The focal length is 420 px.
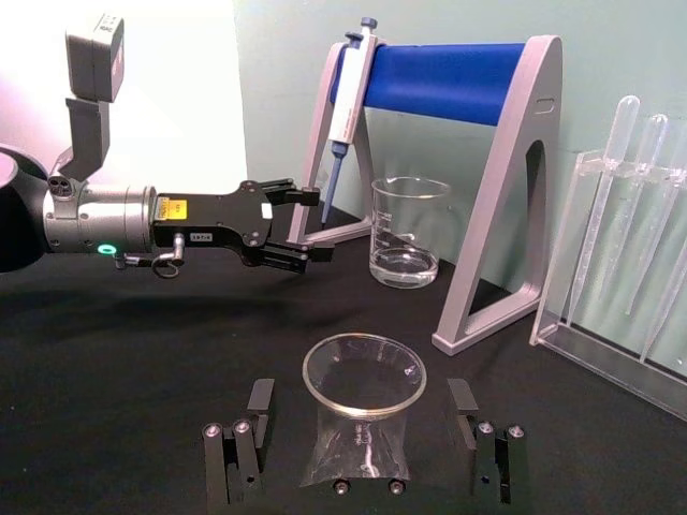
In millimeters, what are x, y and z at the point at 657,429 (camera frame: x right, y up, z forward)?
(241, -131, 318)

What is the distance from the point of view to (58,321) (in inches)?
16.98

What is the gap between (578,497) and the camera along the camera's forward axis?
26.7cm

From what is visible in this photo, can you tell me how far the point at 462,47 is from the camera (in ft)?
1.282

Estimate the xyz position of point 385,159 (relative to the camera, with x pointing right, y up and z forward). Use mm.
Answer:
(70, 152, 653)

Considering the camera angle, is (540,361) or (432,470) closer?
(432,470)

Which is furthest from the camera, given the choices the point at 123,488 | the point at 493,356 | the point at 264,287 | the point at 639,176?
the point at 264,287

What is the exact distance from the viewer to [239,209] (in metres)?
0.364

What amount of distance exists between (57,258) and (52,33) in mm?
510

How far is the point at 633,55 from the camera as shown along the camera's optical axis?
1.173 feet

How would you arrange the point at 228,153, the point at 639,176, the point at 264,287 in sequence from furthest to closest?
the point at 228,153 → the point at 264,287 → the point at 639,176

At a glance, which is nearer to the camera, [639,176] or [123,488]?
[123,488]

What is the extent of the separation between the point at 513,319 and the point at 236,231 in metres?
0.297

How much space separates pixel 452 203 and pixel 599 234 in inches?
7.94

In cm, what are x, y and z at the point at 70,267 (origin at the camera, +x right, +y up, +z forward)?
(-34.8, -1.3, 54.0)

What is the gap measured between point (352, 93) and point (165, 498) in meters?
0.422

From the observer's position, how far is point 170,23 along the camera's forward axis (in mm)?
883

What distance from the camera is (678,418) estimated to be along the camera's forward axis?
0.329 metres

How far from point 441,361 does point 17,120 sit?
3.012ft

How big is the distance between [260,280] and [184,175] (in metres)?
0.622

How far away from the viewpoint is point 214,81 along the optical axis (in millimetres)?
973

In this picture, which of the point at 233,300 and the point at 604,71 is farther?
the point at 233,300

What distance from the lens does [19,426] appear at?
309 millimetres
